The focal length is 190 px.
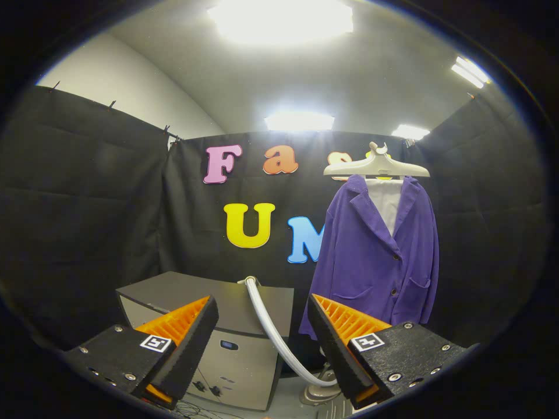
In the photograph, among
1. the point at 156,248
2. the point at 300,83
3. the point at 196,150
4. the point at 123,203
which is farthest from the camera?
the point at 300,83

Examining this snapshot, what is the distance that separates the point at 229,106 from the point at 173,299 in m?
2.760

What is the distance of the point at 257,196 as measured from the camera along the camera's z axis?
3.816 feet

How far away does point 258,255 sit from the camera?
108.7cm

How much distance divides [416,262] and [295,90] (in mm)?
2533

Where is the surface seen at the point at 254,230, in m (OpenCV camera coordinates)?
(-0.146, 0.141, 1.120)

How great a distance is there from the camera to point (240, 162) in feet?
3.946

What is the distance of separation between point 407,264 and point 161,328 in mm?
601

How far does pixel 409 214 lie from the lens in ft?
1.585

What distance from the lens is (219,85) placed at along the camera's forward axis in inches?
69.08

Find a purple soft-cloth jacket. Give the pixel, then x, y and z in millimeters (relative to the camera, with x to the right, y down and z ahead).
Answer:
(379,256), at (294, 151, 486)

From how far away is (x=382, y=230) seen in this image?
0.485 metres

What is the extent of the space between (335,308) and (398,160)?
1.447m

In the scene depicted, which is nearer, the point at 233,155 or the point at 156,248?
the point at 156,248

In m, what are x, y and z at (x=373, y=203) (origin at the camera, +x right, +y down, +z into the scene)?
(0.282, -0.023, 0.523)

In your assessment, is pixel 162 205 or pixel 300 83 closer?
pixel 162 205

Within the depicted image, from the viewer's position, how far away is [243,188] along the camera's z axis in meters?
1.172

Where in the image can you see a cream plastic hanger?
[376, 166]

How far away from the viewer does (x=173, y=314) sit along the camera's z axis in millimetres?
93
